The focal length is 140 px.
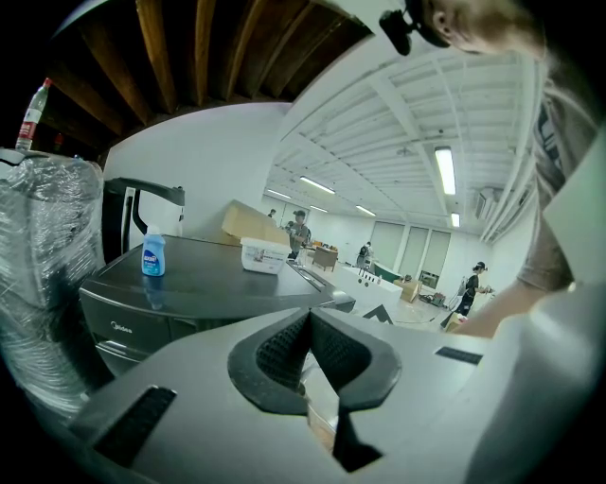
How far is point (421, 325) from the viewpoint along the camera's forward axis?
2.17 metres

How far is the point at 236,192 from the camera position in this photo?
4.894 feet

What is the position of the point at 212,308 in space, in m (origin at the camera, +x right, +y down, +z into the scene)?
(-0.168, 0.124, 0.216)

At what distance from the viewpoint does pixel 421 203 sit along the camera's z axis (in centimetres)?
324.6

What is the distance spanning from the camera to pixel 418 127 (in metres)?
1.14

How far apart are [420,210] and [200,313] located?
5.23m

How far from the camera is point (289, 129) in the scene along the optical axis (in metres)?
1.80

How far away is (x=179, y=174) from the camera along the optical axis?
104.3 centimetres

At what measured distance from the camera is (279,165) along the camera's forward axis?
3.83 meters

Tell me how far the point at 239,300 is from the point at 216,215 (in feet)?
4.75

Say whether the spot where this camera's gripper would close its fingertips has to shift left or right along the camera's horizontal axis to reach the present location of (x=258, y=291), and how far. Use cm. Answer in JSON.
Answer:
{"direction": "left", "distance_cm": 12.2}

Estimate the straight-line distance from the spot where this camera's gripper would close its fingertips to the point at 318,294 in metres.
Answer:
0.31

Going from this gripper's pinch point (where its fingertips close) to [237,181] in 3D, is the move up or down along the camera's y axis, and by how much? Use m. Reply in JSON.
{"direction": "up", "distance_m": 0.717}

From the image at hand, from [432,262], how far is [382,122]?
179.14 inches

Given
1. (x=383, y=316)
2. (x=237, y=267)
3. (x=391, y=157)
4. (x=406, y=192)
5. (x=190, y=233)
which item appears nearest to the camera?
(x=383, y=316)

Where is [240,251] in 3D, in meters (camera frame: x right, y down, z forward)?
(-0.294, 0.055, 0.614)

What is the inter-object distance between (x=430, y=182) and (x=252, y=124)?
3232mm

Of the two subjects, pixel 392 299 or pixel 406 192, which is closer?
pixel 392 299

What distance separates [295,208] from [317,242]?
68.19 inches

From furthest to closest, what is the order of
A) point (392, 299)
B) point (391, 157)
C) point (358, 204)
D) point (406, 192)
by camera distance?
point (358, 204)
point (406, 192)
point (392, 299)
point (391, 157)

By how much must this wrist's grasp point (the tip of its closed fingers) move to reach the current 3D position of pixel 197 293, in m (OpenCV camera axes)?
(-0.227, 0.056, 0.129)

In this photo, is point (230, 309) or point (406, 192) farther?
point (406, 192)

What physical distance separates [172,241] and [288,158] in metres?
3.49

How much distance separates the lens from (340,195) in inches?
185.87

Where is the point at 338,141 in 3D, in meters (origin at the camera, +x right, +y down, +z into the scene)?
(0.568, -1.710, 2.142)

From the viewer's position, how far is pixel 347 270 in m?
3.47
